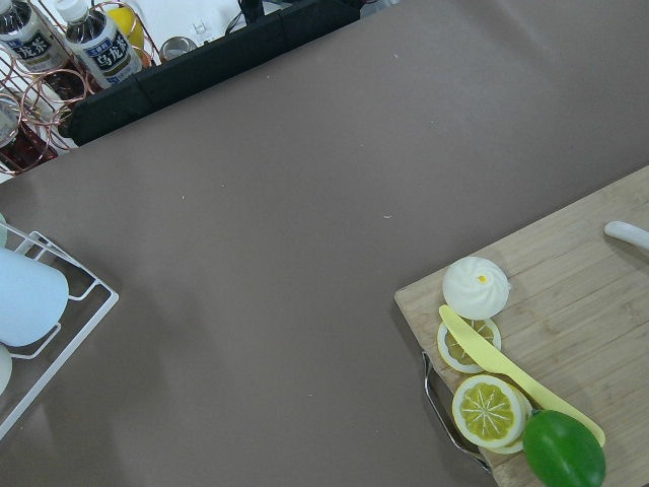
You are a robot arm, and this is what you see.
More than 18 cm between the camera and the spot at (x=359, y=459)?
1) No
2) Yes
2
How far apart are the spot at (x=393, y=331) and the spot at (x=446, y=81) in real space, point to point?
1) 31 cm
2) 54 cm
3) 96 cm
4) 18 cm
1
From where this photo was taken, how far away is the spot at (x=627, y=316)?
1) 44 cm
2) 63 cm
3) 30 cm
1
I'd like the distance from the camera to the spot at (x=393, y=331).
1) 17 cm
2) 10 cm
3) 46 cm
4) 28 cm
3
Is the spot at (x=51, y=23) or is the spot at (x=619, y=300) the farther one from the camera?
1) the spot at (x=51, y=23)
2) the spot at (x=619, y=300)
1
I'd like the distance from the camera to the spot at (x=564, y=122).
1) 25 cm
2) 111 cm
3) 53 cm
3
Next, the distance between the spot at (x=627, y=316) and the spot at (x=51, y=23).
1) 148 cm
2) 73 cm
2
